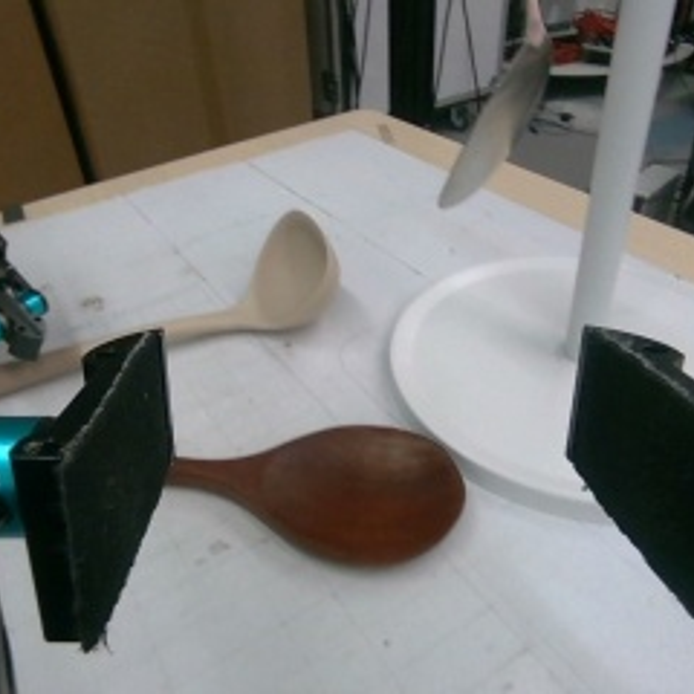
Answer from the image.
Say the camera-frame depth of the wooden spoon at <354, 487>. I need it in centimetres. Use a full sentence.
From where the picture was taken, the wooden spoon at <354, 487> is about 28.5 centimetres away.
